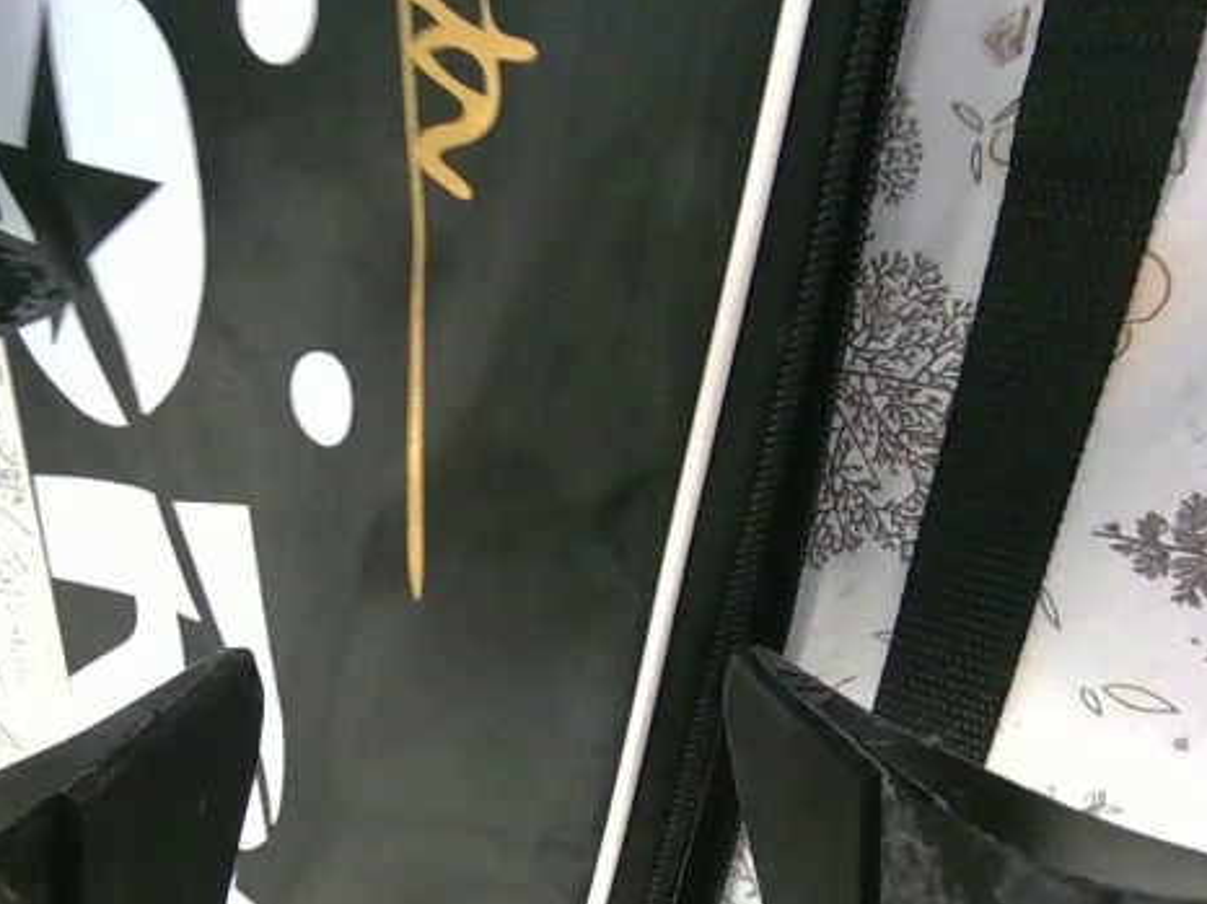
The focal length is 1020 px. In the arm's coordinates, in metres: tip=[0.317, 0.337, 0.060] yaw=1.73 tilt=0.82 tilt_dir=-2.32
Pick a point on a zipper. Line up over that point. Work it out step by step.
Zipper: at (760, 558)
Spot straight below the gripper: (534, 645)
Error right in the image ≈ 0.030 m
Error up in the image ≈ 0.014 m
Image right, in the arm's axes = (cos(yaw), sin(yaw)) = (cos(1.73), sin(1.73)) = (-0.159, 0.987)
Image up, in the arm's axes = (-sin(yaw), cos(yaw)) = (-0.987, -0.159)
Move = error right × image right + error up × image up = 0.030 × (-0.159, 0.987) + 0.014 × (-0.987, -0.159) = (-0.019, 0.027) m
New position = tip + move = (0.317, 0.337) + (-0.019, 0.027) = (0.298, 0.364) m
Length of the move = √((-0.019)² + 0.027²) = 0.033 m
Lined up before the move (within 0.02 m)? 0.033 ≥ 0.02, so no
